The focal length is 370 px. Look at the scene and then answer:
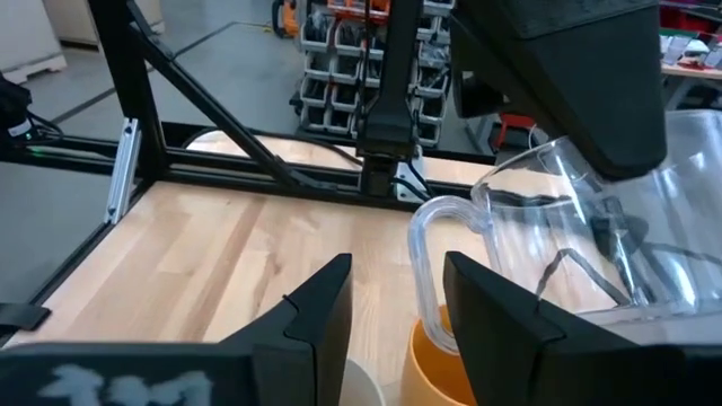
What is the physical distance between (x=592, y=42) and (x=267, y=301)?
0.41 metres

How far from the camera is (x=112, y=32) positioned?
45.1cm

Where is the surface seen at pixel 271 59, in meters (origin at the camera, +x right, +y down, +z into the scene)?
(-0.864, -1.386, 3.455)

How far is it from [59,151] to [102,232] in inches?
9.14

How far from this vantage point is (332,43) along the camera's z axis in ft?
6.51

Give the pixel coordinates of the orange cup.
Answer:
[452, 362]

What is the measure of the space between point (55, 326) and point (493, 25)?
48.4 cm

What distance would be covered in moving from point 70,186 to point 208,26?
2775 mm

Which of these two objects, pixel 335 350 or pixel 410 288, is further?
pixel 410 288

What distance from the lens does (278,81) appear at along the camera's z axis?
9.964 feet

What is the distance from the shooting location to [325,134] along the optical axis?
2.27 metres

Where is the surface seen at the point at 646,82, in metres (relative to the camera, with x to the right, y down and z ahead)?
(0.064, -0.027, 0.081)

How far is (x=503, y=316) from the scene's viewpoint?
6.9 cm

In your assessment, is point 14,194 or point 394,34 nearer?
point 394,34

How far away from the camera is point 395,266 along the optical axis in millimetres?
497

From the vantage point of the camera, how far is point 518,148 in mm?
2546

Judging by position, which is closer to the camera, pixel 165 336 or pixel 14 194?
pixel 165 336

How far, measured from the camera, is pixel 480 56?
121mm
